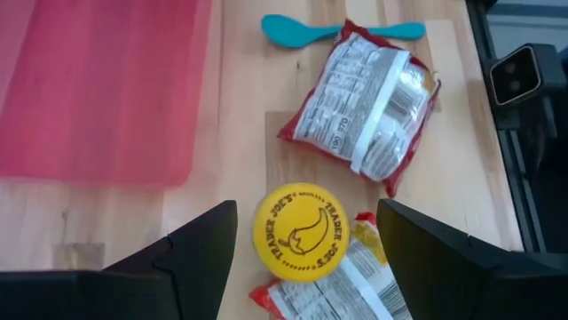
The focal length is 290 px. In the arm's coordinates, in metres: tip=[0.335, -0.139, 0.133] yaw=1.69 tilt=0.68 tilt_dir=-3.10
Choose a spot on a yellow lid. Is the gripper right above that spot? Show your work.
Yellow lid: pixel (302, 232)
Spot straight below the gripper: (303, 223)
Error right in the image ≈ 0.000 m
Error up in the image ≈ -0.004 m
Image right, in the arm's axes = (cos(yaw), sin(yaw)) = (cos(1.69), sin(1.69)) = (-0.119, 0.993)
Image up, in the arm's axes = (-sin(yaw), cos(yaw)) = (-0.993, -0.119)
Move = error right × image right + error up × image up = 0.000 × (-0.119, 0.993) + (-0.004) × (-0.993, -0.119) = (0.004, 0.000) m
Goal = tip + move = (0.335, -0.139) + (0.004, 0.000) = (0.339, -0.139) m
Distance to move = √(0.004² + 0.000²) = 0.004 m
Lined up (within 0.02 m)? 0.004 < 0.02, so yes
